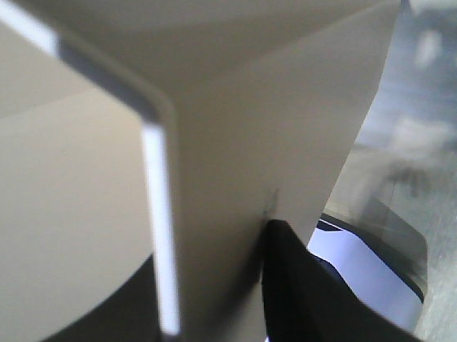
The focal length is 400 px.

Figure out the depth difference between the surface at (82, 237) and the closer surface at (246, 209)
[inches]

6

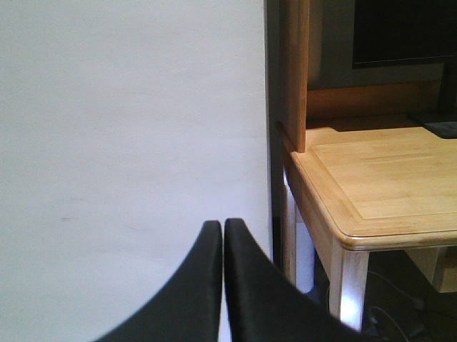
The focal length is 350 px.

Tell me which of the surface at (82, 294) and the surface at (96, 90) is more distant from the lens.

surface at (82, 294)

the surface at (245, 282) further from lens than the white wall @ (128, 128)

nope

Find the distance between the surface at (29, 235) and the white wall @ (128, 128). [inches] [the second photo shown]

15

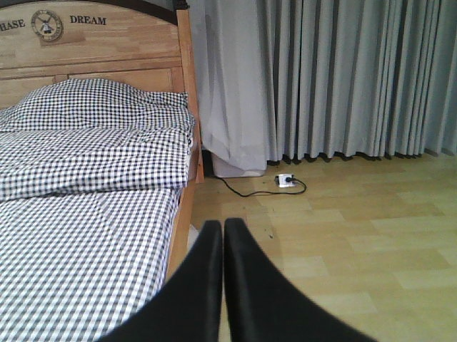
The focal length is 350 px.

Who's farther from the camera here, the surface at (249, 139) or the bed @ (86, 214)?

surface at (249, 139)

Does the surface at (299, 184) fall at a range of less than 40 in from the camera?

nope

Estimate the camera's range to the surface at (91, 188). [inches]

46

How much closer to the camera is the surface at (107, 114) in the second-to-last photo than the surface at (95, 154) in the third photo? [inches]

20

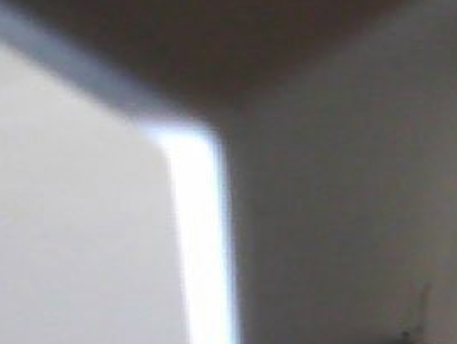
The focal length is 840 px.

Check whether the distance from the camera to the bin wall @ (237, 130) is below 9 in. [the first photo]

yep

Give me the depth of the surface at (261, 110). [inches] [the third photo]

85

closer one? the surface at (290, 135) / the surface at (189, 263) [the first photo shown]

surface at (189, 263)

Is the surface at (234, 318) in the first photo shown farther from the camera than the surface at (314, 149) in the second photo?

nope

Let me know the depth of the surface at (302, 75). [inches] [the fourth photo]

3

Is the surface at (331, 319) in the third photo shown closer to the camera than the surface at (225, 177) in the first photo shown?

yep

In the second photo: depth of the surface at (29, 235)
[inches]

33

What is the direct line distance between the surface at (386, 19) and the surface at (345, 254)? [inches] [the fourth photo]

1

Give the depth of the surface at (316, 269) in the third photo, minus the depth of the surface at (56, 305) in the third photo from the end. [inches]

22

